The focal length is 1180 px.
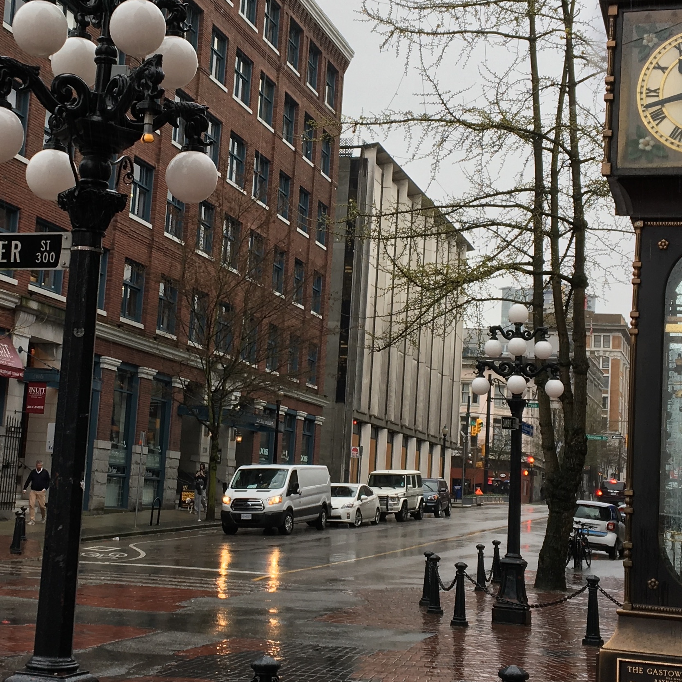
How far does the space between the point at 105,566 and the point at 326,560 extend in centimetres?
605

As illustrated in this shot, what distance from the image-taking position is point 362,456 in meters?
69.6

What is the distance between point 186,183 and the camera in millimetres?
7159

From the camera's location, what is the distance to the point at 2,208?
107ft

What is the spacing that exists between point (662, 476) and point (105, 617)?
10570mm

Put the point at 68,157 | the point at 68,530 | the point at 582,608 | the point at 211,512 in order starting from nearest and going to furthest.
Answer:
the point at 68,530 → the point at 68,157 → the point at 582,608 → the point at 211,512

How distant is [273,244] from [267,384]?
1027 centimetres

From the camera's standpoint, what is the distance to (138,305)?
4189cm

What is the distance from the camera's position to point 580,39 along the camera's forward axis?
2058 centimetres

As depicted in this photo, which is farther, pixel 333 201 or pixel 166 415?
pixel 333 201

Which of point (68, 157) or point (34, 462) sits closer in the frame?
point (68, 157)

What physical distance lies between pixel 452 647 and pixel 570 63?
11.1 m

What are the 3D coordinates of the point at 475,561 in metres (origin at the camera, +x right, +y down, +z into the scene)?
(3.11, 5.13, 27.97)

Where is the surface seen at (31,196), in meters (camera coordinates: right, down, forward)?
(-8.89, -4.16, 33.41)

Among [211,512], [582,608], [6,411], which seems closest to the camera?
[582,608]

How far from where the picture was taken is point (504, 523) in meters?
51.0

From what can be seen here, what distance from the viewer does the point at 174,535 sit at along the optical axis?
111 feet

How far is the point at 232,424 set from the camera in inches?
1803

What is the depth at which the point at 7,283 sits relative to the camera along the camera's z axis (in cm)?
3280

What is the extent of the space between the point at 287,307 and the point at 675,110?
39847 millimetres

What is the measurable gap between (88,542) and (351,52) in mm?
41720

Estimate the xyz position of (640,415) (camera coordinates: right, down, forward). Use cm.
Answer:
(164, 41, 666)

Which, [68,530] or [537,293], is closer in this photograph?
[68,530]
